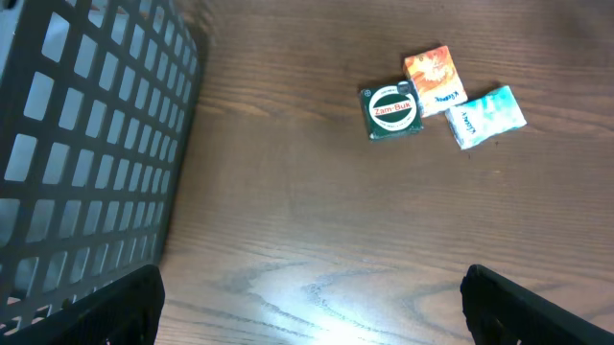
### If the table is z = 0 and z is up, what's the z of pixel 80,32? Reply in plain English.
Its height is 22.3cm.

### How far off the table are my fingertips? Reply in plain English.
I'd estimate 29.2cm.

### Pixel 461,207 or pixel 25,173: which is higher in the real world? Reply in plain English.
Pixel 25,173 is higher.

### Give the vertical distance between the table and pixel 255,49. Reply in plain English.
It's 0.0cm up.

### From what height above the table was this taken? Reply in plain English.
It's 39.0cm up.

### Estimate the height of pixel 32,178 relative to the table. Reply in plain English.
Its height is 23.0cm.

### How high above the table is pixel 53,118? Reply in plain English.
It's 22.6cm up.

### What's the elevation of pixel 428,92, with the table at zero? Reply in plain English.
Its height is 2.6cm.

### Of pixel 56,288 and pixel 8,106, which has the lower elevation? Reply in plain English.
It's pixel 56,288.

